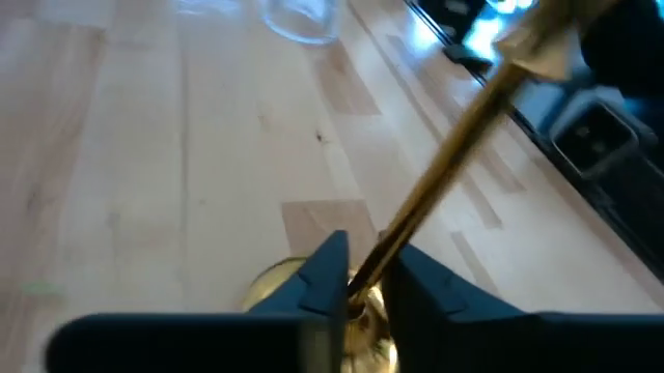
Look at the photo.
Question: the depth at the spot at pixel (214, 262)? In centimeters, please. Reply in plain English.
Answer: Seen from the camera, the spot at pixel (214, 262) lies at a depth of 14.3 cm.

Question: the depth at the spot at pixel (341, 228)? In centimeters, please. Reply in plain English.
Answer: Seen from the camera, the spot at pixel (341, 228) lies at a depth of 17.6 cm.

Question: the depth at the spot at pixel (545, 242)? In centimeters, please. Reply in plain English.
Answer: Seen from the camera, the spot at pixel (545, 242) lies at a depth of 21.5 cm.

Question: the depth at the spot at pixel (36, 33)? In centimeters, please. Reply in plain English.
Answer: Seen from the camera, the spot at pixel (36, 33) lies at a depth of 20.8 cm.

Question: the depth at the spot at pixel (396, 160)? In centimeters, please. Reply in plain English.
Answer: Seen from the camera, the spot at pixel (396, 160) lies at a depth of 22.8 cm.

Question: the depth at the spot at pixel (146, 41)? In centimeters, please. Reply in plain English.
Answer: Seen from the camera, the spot at pixel (146, 41) lies at a depth of 23.6 cm.

